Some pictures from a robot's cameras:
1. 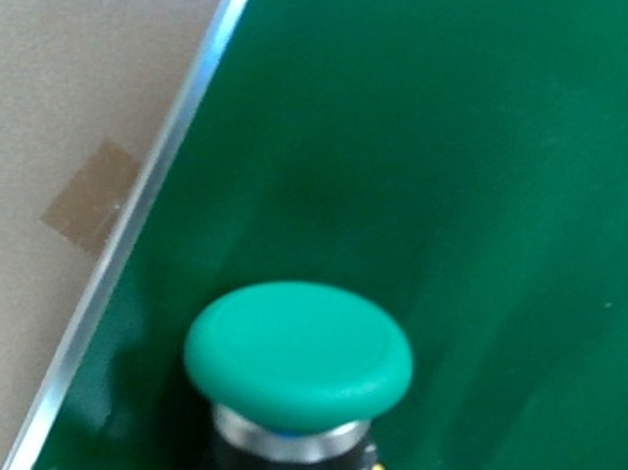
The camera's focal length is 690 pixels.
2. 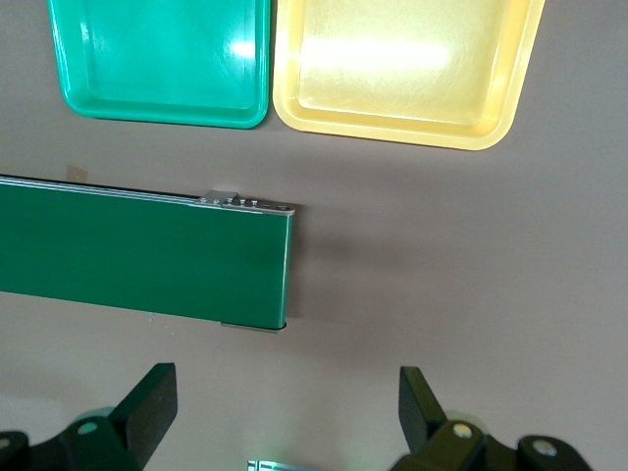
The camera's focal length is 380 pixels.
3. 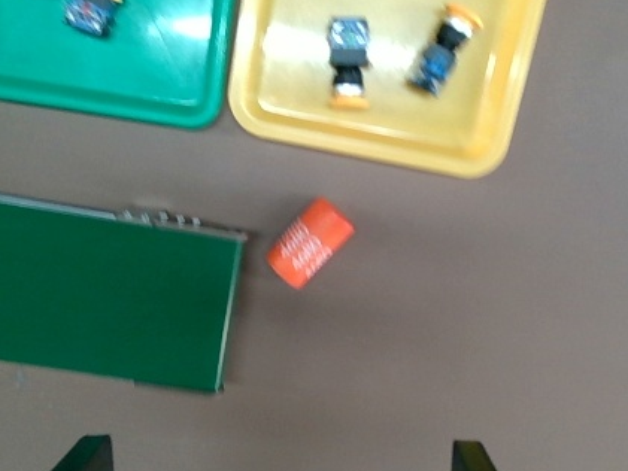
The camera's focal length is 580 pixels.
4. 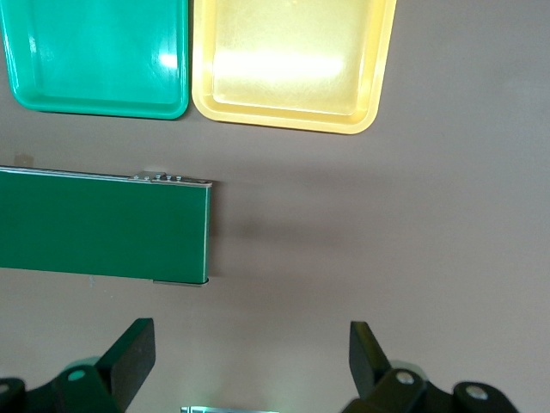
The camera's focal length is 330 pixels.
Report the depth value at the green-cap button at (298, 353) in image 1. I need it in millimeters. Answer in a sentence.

The green-cap button at (298, 353) in image 1 sits about 111 mm away.

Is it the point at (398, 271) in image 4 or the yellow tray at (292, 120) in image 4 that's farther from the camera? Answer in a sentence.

I think the point at (398, 271) in image 4.

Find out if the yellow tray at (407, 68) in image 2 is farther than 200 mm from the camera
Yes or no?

yes

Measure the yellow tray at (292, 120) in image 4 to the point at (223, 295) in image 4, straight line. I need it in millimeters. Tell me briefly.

Looks like 323 mm.

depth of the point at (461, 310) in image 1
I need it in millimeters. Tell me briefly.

137 mm, roughly.

